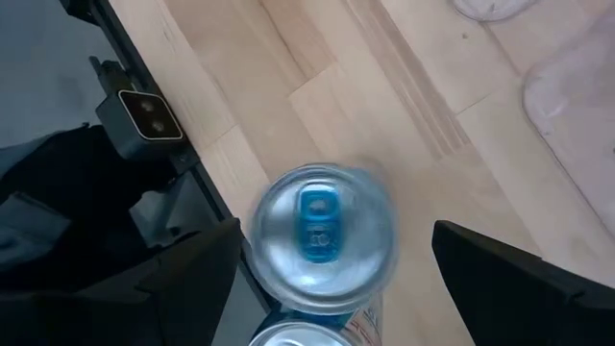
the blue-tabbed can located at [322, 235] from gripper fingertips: 1.5 centimetres
